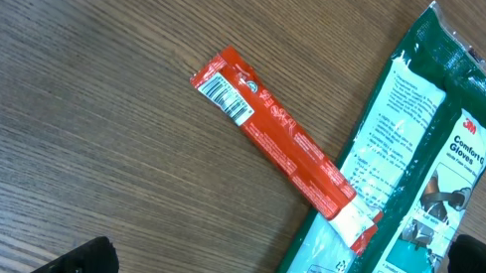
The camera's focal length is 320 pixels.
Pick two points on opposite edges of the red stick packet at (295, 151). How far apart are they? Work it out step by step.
Actual size ≈ 16.1 cm
Edges: (209, 62), (373, 232)
Size in pixels = √((373 − 209)² + (232 − 62)²) = 236 px
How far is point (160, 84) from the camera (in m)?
0.18
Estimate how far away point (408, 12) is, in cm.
24.0
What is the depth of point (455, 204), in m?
0.25
